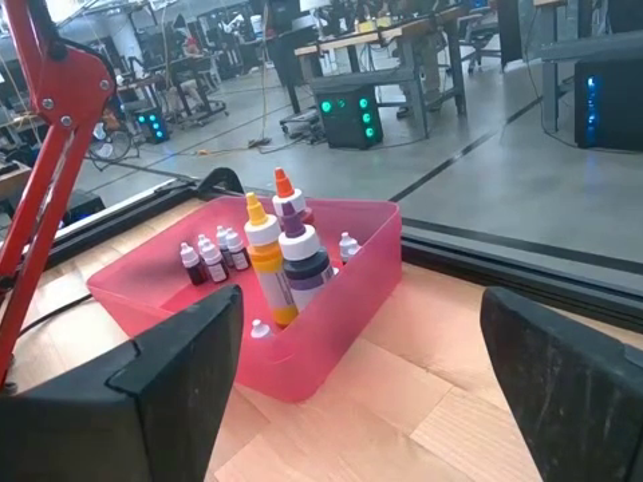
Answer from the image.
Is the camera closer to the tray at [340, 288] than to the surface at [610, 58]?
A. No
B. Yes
B
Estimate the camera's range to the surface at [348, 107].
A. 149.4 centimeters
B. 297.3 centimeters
B
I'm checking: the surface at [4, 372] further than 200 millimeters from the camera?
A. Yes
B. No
A
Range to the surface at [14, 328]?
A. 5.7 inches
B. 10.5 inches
B
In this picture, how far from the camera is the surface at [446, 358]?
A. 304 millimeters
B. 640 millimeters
A
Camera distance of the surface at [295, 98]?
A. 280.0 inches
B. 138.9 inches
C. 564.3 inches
B
